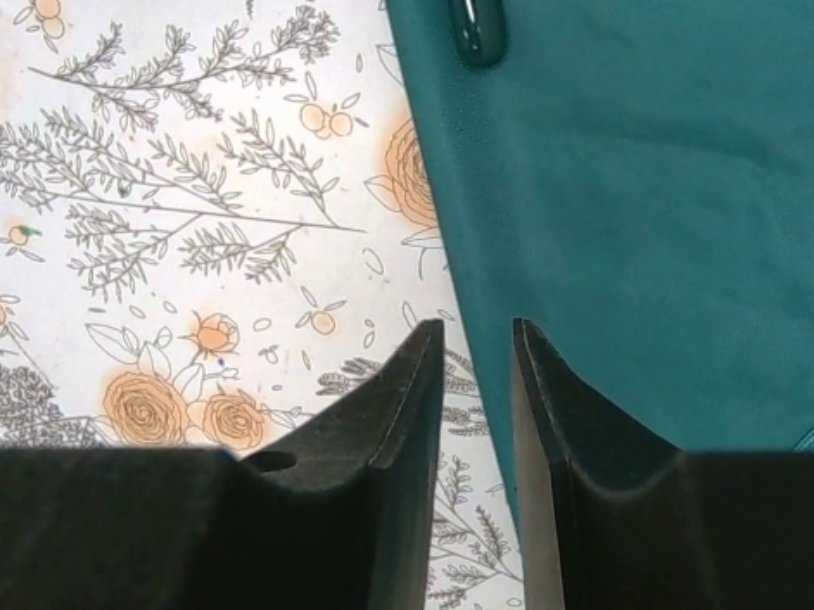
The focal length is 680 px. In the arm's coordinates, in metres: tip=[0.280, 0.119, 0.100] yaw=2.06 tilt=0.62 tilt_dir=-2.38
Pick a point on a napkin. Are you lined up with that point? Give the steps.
Napkin: at (742, 161)
Spot straight below the gripper: (528, 237)
Error right in the image ≈ 0.066 m
Error up in the image ≈ 0.027 m
Image right, in the arm's axes = (cos(yaw), sin(yaw)) = (cos(2.06), sin(2.06)) = (-0.470, 0.883)
Image up, in the arm's axes = (-sin(yaw), cos(yaw)) = (-0.883, -0.470)
Move = error right × image right + error up × image up = 0.066 × (-0.470, 0.883) + 0.027 × (-0.883, -0.470) = (-0.055, 0.046) m
New position = tip + move = (0.280, 0.119) + (-0.055, 0.046) = (0.225, 0.165) m
Distance to move = √((-0.055)² + 0.046²) = 0.072 m
Lined up (within 0.02 m)? 0.072 ≥ 0.02, so no
